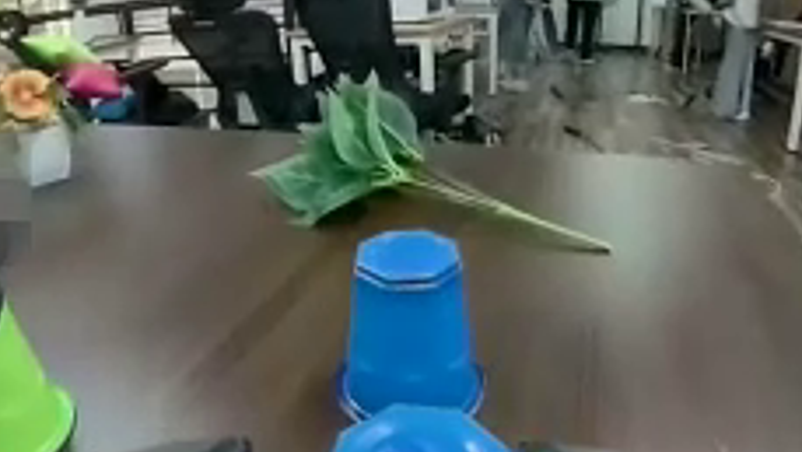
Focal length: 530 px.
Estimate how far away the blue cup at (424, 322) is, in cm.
23.3
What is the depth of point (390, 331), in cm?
22.1
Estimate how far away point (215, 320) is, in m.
0.323
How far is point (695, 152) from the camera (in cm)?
290.3
